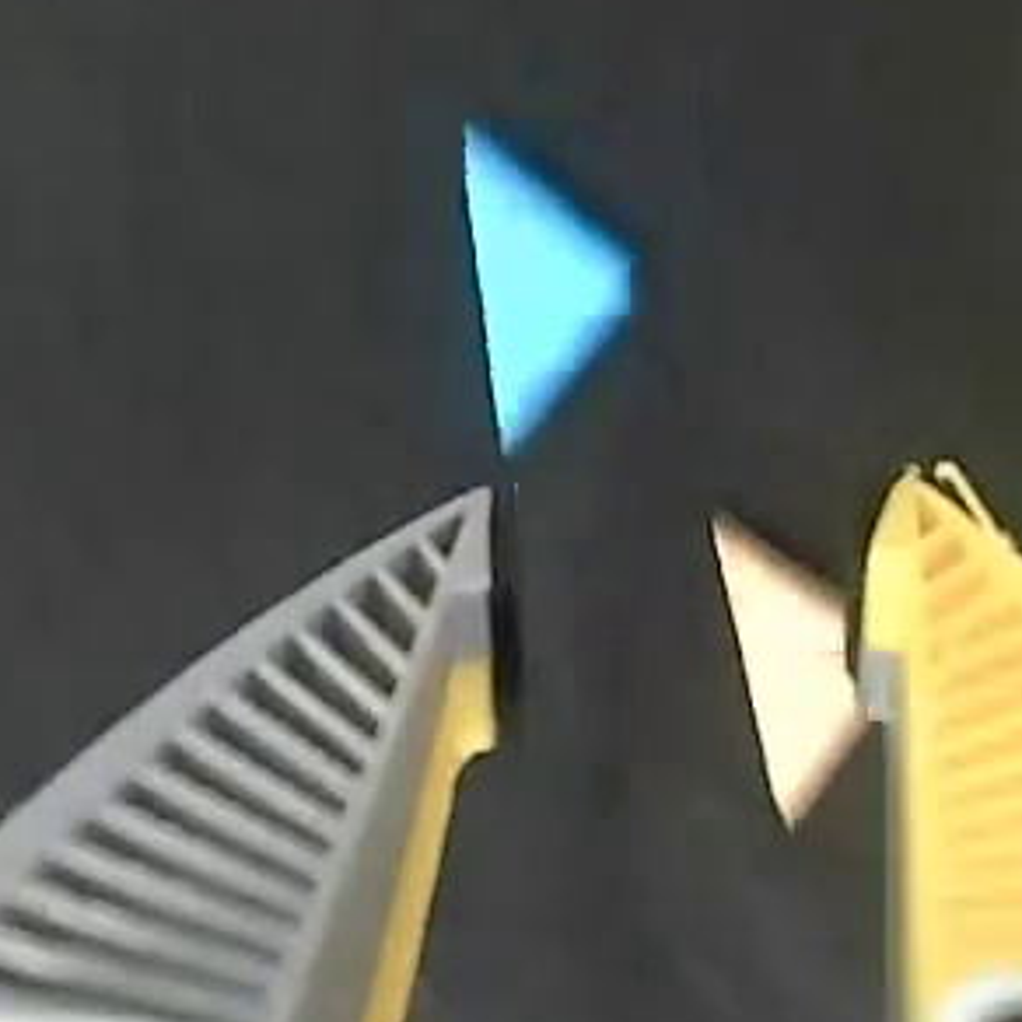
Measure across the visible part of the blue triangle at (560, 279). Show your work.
Real size ≈ 2.4 cm
Edges: (480, 290), (633, 271)
Size in the image = √((633 - 480)² + (290 - 271)²) = 154 px
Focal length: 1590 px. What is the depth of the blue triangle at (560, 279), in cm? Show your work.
Distance from the camera = focal length · real size / size in the image = 1590 · 2.4 / 154 = 24.8 cm
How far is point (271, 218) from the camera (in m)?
0.255
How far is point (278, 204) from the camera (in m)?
0.255
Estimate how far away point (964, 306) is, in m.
0.239
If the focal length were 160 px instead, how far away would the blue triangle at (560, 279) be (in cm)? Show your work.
Distance from the camera = focal length · real size / size in the image = 160 · 2.4 / 154 = 2.5 cm
